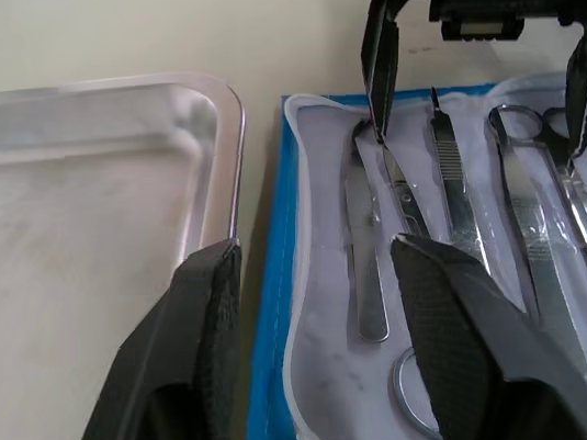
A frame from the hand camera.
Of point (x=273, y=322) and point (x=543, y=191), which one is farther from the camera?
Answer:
point (x=543, y=191)
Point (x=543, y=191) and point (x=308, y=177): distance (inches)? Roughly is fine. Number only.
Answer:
4
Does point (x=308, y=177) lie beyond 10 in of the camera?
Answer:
No.
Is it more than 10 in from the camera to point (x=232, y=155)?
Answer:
No.
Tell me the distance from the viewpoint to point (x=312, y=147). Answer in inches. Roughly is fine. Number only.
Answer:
8
